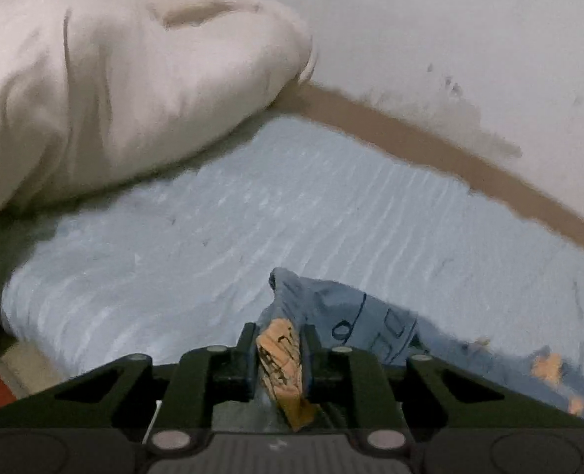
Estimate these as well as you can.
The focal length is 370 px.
Distance of the spot at pixel column 536, row 59 relative to the rolled cream quilt at column 52, row 99 (millimetres)? Just the number.
Answer: 1522
Distance of the spot at pixel column 583, row 180 relative to the spot at pixel column 36, row 335 (millimetres)? Just the number.
Answer: 1679
Distance of the spot at pixel column 70, row 164 relative to the spot at pixel column 143, row 136 (millimetres)? Just the number.
Answer: 81
Distance of the spot at pixel column 199, row 39 relative to the spot at pixel column 72, row 368 (millimetres)? Just the number.
Answer: 452
Check which of the spot at pixel column 143, row 136 and the rolled cream quilt at column 52, row 99 is farther from the camera.
Answer: spot at pixel column 143, row 136
